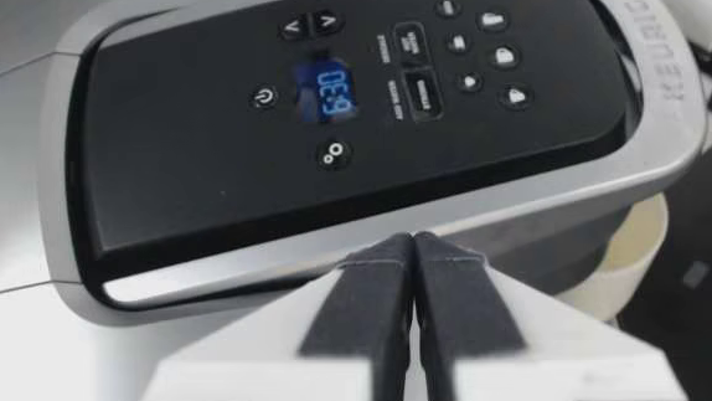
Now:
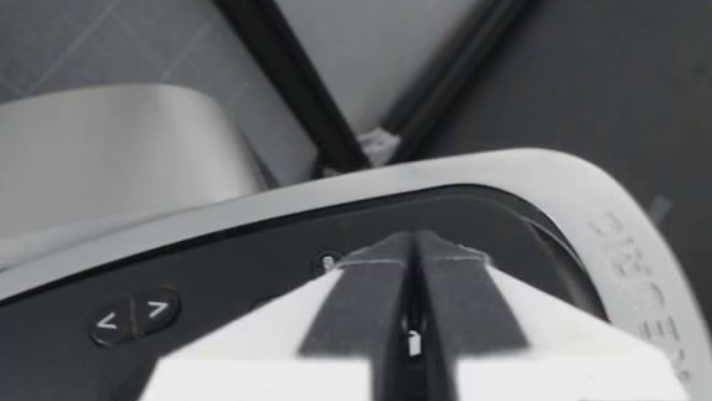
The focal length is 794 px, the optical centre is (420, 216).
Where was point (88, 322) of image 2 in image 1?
[278, 26]
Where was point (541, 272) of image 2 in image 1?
[592, 25]
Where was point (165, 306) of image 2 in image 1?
[333, 20]
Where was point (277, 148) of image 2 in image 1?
hidden
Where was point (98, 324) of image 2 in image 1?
[286, 27]
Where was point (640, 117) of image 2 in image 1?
hidden
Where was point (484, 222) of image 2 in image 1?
out of view
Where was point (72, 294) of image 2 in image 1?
[264, 11]
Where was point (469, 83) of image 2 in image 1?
hidden
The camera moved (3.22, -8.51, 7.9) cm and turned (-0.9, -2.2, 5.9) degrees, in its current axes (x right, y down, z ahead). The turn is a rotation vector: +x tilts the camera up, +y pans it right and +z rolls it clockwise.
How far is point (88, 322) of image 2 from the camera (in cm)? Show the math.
Same point in image 1: (278, 26)
Lens distortion: small
Corrected for the turn = (278, 26) rotated by (0.9, 2.2, -5.9) degrees = (289, 28)
Shift in y = 28 − 322 = -294 px
Pixels from centre = 28 − 216 = -188 px
Depth = (focal length × move down − pixels from centre × move ahead) ÷ shift = (794 × (-8.51) − (-188) × 7.9) ÷ (-294) = (-6756.94 − (-1485.2)) ÷ (-294) = -5271.74 ÷ (-294) = 17.9 cm
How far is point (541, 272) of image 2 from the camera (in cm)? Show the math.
Same point in image 1: (592, 25)
Lens distortion: small
Corrected for the turn = (592, 25) rotated by (0.9, 2.2, -5.9) degrees = (603, -8)
Shift in y = -8 − 272 = -280 px
Pixels from centre = -8 − 216 = -224 px
Depth = (focal length × move down − pixels from centre × move ahead) ÷ shift = (794 × (-8.51) − (-224) × 7.9) ÷ (-280) = (-6756.94 − (-1769.6)) ÷ (-280) = -4987.34 ÷ (-280) = 17.8 cm
